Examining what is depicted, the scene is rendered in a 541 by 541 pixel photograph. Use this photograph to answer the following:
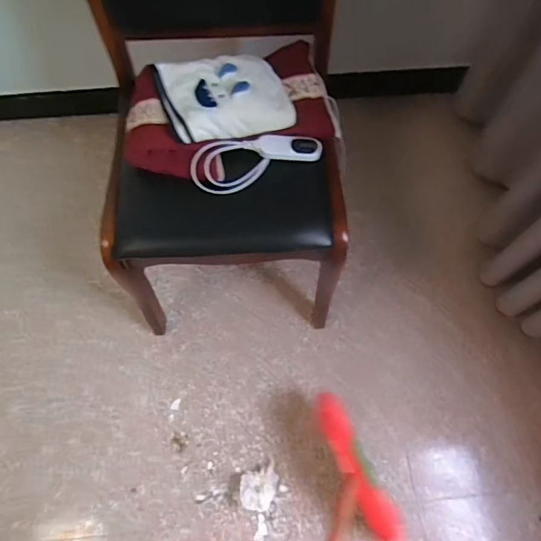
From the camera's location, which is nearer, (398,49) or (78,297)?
(78,297)

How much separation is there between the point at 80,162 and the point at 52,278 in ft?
1.414

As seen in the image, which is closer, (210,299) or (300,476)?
(300,476)

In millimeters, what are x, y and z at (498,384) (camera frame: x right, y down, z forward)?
(550, 275, 1082)

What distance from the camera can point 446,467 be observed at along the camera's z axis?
40.36 inches

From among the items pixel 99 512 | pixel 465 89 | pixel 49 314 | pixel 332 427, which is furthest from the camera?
pixel 465 89

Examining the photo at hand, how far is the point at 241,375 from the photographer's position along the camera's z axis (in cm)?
109.9

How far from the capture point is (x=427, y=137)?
54.40 inches

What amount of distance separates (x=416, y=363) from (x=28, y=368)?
37.46 inches

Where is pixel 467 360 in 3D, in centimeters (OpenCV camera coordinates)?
(48.4, 22.1, 110.3)

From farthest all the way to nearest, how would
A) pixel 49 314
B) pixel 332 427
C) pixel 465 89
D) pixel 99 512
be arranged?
pixel 465 89 → pixel 49 314 → pixel 99 512 → pixel 332 427

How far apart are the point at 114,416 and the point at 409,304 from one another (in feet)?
2.606

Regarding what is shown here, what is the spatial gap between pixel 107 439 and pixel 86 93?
45.70 inches

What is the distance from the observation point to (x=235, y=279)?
3.957ft

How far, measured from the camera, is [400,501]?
996mm

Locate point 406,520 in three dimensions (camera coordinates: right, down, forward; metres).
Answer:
(0.297, 0.547, 0.982)

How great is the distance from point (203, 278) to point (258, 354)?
261 millimetres

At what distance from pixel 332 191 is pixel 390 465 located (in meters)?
0.642

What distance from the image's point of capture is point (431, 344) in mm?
1124

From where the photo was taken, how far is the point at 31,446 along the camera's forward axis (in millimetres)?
1029

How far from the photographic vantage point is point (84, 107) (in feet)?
5.129

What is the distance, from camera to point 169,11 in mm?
846
